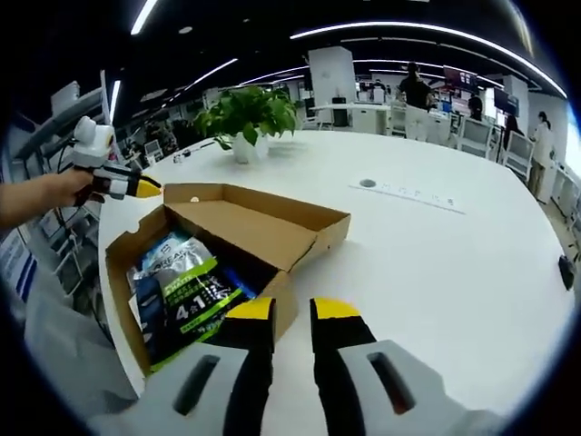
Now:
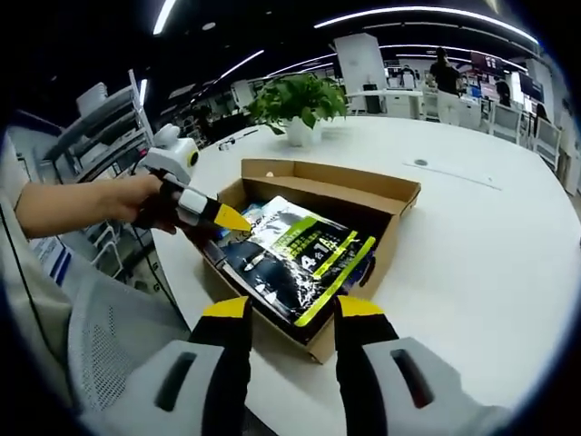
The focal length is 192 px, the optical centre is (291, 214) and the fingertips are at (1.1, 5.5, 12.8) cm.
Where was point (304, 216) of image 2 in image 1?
[202, 261]
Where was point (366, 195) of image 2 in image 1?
[286, 227]
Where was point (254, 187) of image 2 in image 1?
[172, 215]
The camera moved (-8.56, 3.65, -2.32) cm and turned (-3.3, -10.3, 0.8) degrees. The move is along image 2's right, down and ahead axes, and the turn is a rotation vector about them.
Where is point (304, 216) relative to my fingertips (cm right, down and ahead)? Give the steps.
Match in image 1: (202, 261)
Lens distortion: too large to triangulate
Depth by eye ≈ 23.9 cm
Right of the camera = (x − centre x) × depth ÷ focal length = (304 − 291) × 23.9 ÷ 192 = 1.6 cm
Down from the camera = (y − centre y) × depth ÷ focal length = (216 − 214) × 23.9 ÷ 192 = 0.2 cm
From the fingertips = (right, down, depth) − fingertips = (1.6, 0.2, 23.9) − (1.1, 5.5, 12.8) = (0.5, -5.3, 11.1) cm
Would closing now pinch that exact spot? no
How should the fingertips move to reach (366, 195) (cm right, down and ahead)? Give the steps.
Match in image 1: (286, 227)
Lens distortion: too large to triangulate
Depth by eye ≈ 32.4 cm
Right of the camera ≈ 13.3 cm
Down from the camera ≈ -3.4 cm
From the fingertips = (right, down, depth) − fingertips = (13.3, -3.4, 32.4) − (1.1, 5.5, 12.8) = (12.2, -8.9, 19.6) cm
Would closing now pinch that exact spot? no
